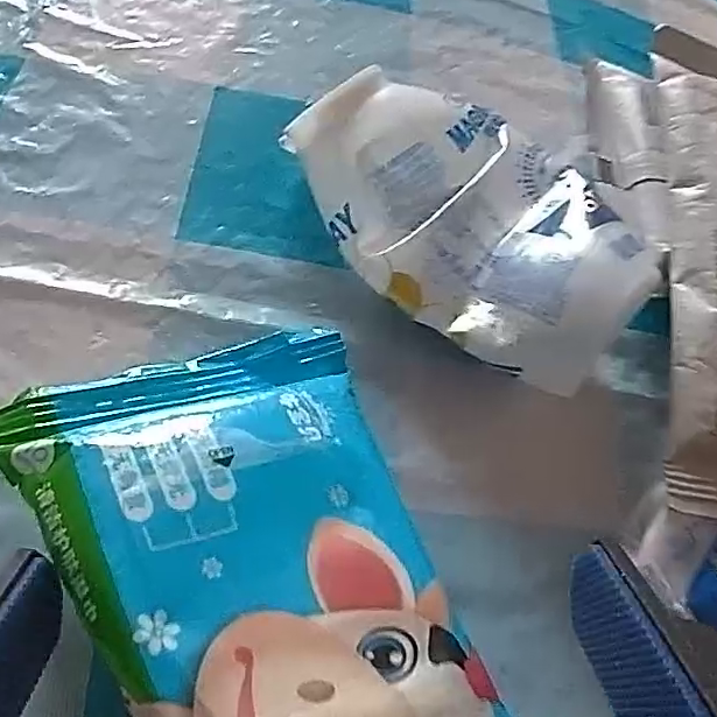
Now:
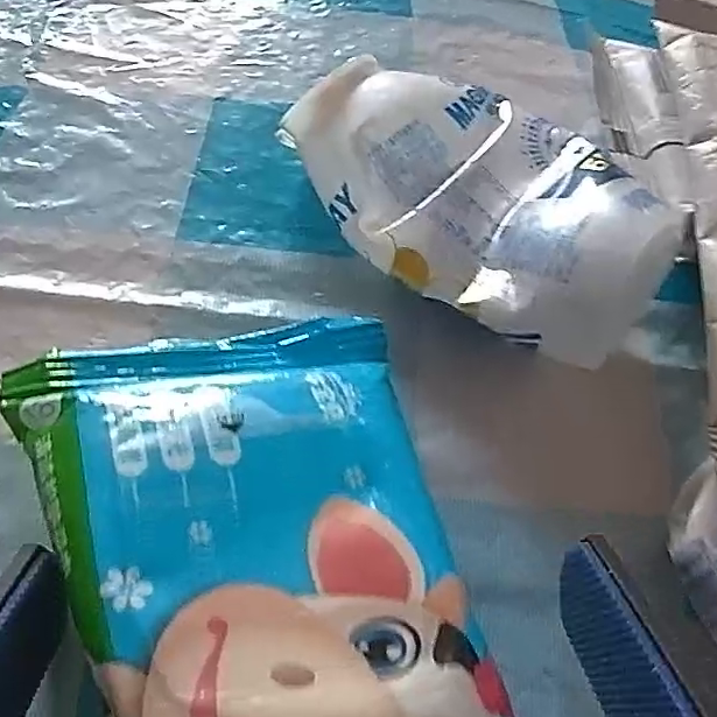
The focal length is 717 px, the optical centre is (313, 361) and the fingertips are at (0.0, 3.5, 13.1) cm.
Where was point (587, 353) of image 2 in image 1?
[562, 383]
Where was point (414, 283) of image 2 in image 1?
[407, 308]
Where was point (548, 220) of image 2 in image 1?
[538, 257]
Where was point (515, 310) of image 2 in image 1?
[502, 344]
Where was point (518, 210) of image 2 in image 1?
[509, 240]
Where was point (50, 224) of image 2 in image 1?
[51, 212]
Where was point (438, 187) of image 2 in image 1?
[435, 211]
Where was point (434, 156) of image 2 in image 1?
[433, 179]
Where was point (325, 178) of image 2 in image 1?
[327, 193]
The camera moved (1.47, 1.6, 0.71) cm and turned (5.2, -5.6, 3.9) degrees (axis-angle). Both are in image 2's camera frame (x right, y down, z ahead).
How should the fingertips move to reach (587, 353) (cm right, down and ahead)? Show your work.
Same point in image 1: (562, 383)
Lens distortion: small
Without the rotation = (562, 383) rotated by (-5.2, 5.6, -3.9) degrees = (649, 430)
Disparity in y = 430 - 353 = 77 px
Pixels from centre = 430 - 361 = 69 px
Depth = (focal length · move down - pixels from centre · move ahead) / disparity = (717 · 1.6 - 69 · 0.71) / 77 = (1147.2 - 48.99) / 77 = 1098.21 / 77 = 14.3 cm
Right of the camera ≈ 5.7 cm
Down from the camera ≈ -0.2 cm
From the fingertips = (right, down, depth) - fingertips = (5.7, -0.2, 14.3) - (0.0, 3.5, 13.1) = (5.7, -3.7, 1.2) cm
If I closed now, would that point be between the fingertips? no
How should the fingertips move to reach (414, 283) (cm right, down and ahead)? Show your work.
Same point in image 1: (407, 308)
Lens distortion: small
Without the rotation = (407, 308) rotated by (-5.2, 5.6, -3.9) degrees = (477, 364)
Disparity in y = 364 - 283 = 81 px
Pixels from centre = 364 - 361 = 3 px
Depth = (focal length · move down - pixels from centre · move ahead) / disparity = (717 · 1.6 - 3 · 0.71) / 81 = (1147.2 - 2.13) / 81 = 1145.07 / 81 = 14.1 cm
Right of the camera = (x - centre x) · depth / focal length = (414 - 313) · 14.1 / 717 = 2.0 cm
Down from the camera = (y - centre y) · depth / focal length = (283 - 361) · 14.1 / 717 = -1.5 cm
From the fingertips = (right, down, depth) - fingertips = (2.0, -1.5, 14.1) - (0.0, 3.5, 13.1) = (2.0, -5.0, 1.0) cm
If I closed now, would that point be between the fingertips? no
